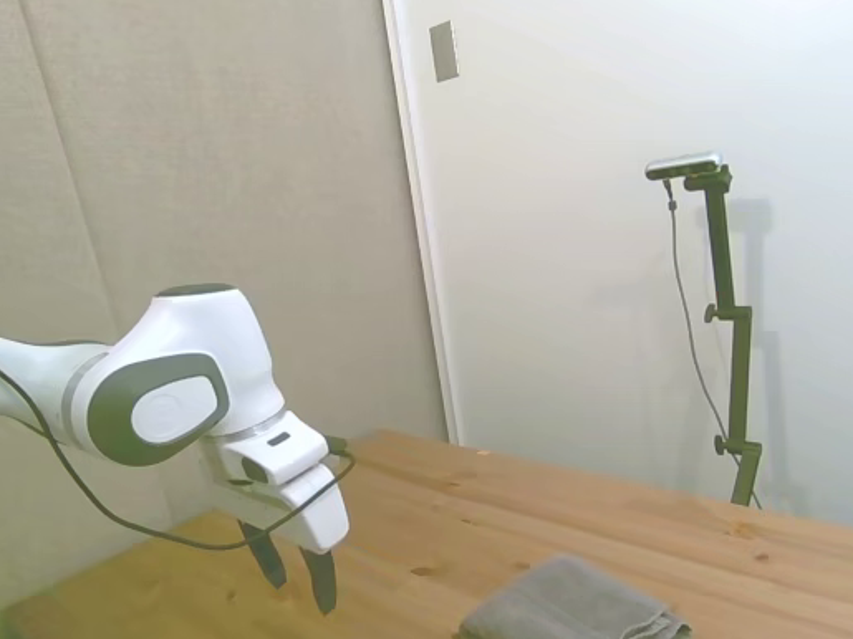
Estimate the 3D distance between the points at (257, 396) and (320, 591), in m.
0.21
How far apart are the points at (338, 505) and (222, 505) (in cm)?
17.4
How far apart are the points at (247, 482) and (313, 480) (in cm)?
7.6
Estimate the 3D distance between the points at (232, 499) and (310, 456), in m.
0.15
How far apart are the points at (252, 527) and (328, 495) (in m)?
0.15
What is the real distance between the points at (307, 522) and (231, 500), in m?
0.14
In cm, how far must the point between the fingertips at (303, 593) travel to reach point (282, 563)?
4.6
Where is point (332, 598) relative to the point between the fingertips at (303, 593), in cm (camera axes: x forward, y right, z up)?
-3.0, 3.7, 0.6
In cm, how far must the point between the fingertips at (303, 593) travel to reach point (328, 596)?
5.1
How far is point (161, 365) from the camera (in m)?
0.52
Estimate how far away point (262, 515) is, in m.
0.65
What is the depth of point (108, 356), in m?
0.53
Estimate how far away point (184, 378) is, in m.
0.53
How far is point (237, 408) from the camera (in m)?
0.59
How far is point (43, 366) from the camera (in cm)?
56.3
